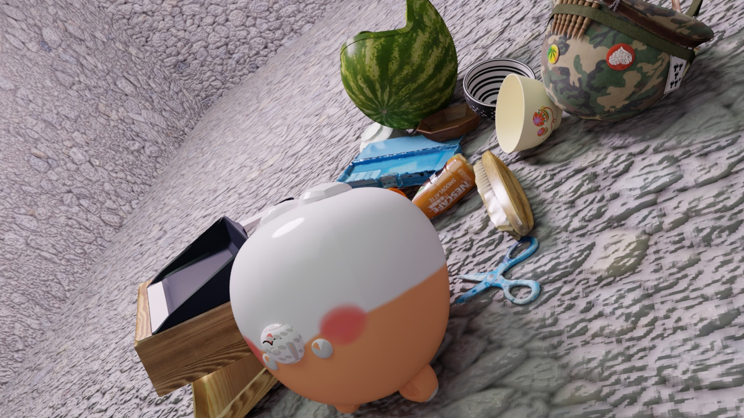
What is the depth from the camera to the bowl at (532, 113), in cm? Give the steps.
Edges: (514, 74), (514, 152)
Actual size parallel to the image plane ≈ 11.9 cm
Apparent size = 152 - 74 = 78 px
Focal length ≈ 530 px
Depth = focal length · actual size / apparent size = 530 · 11.9 / 78 = 80.9 cm
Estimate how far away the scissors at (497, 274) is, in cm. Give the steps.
Edges: (457, 298), (536, 297)
Actual size parallel to the image plane ≈ 10.2 cm
Apparent size = √((536 - 457)² + (298 - 297)²) = 79 px
Depth = focal length · actual size / apparent size = 530 · 10.2 / 79 = 68.4 cm
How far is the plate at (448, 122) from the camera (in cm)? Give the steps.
Edges: (424, 136), (474, 111)
Actual size parallel to the image plane ≈ 10.3 cm
Apparent size = √((474 - 424)² + (136 - 111)²) = 56 px
Depth = focal length · actual size / apparent size = 530 · 10.3 / 56 = 97.5 cm
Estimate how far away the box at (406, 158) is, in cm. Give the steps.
Edges: (349, 164), (461, 153)
Actual size parallel to the image plane ≈ 21.1 cm
Apparent size = √((461 - 349)² + (164 - 153)²) = 113 px
Depth = focal length · actual size / apparent size = 530 · 21.1 / 113 = 99.0 cm
